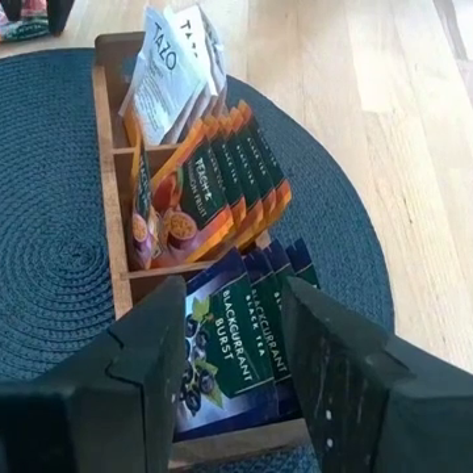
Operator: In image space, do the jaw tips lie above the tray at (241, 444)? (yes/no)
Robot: yes
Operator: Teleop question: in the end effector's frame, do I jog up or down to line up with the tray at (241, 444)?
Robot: down
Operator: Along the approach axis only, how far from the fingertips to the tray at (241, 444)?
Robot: 1.9 cm
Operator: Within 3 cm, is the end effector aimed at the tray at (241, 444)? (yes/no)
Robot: no
